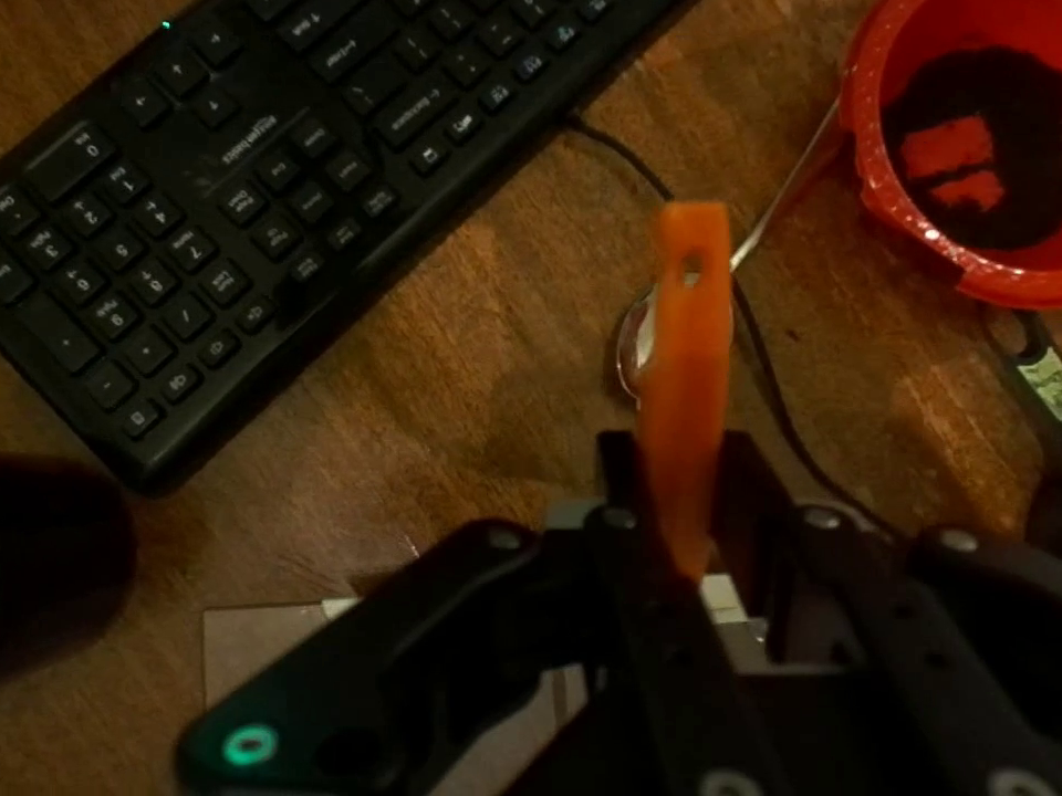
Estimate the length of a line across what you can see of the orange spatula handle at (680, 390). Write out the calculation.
Actual size ~ 1.6 cm
Edge pixels: (640, 386), (728, 395)
Size in pixels = sqrt((728 - 640)**2 + (395 - 386)**2) = 88 px
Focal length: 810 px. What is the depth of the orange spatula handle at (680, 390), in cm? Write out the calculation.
Distance = focal length * actual size / size in pixels = 810 * 1.6 / 88 = 14.7 cm
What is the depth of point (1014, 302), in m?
0.312
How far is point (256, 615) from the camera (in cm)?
28.4
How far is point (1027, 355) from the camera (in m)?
0.322
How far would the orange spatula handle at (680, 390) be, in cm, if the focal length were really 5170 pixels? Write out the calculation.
Distance = focal length * actual size / size in pixels = 5170 * 1.6 / 88 = 94.0 cm
